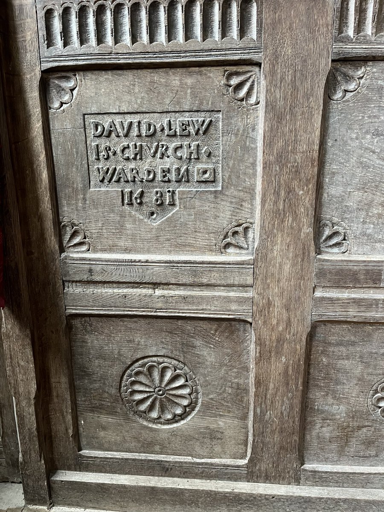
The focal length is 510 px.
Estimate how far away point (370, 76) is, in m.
0.812
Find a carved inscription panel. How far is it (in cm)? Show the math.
Pixel: (156, 158)
Edge pixels: (51, 136), (256, 179)
Size in pixels = sqrt((256 - 51)**2 + (179 - 136)**2) = 209 px
Physical size ~ 35.6 cm
Depth = focal length * physical size / size in pixels = 510 * 35.6 / 209 = 86.9 cm
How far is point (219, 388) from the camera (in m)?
0.947
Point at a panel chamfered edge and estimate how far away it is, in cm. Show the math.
Pixel: (161, 465)
Edge pixels: (79, 461), (246, 471)
Size in pixels = sqrt((246 - 79)**2 + (471 - 461)**2) = 167 px
Physical size ~ 32.3 cm
Depth = focal length * physical size / size in pixels = 510 * 32.3 / 167 = 98.6 cm
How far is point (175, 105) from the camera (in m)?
0.840
